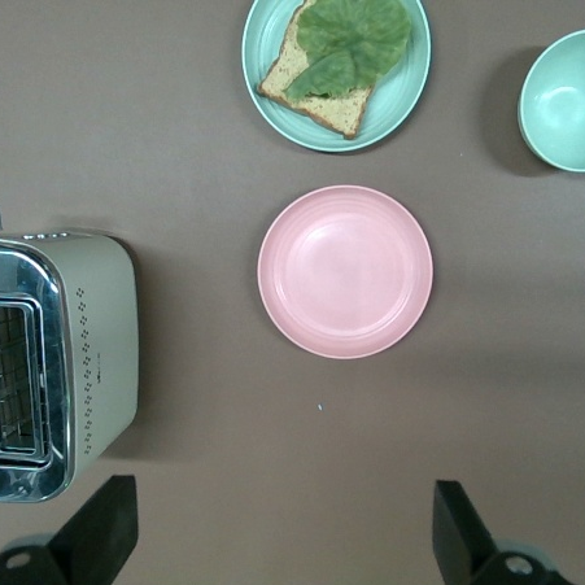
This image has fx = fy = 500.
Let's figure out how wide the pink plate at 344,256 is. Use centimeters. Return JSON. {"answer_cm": 20}
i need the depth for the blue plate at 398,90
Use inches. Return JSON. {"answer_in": 21}
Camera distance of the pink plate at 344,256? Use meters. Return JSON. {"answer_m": 0.59}
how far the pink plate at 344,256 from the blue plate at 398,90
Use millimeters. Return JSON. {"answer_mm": 189}
